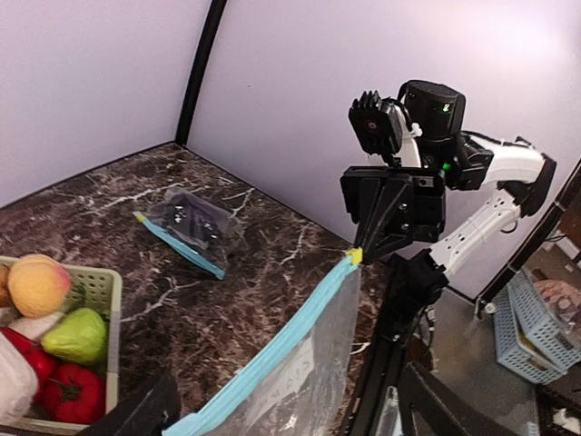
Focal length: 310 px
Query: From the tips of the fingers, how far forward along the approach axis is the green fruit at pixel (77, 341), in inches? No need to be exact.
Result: 5 in
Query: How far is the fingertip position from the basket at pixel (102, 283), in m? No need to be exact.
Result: 0.36 m
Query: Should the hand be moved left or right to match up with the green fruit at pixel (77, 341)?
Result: Left
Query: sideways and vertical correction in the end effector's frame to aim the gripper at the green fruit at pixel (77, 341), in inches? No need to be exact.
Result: 9 in left, 6 in down
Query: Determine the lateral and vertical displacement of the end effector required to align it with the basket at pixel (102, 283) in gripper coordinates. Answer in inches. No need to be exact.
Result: 10 in left, 5 in down
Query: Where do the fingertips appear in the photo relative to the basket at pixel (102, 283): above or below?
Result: Below
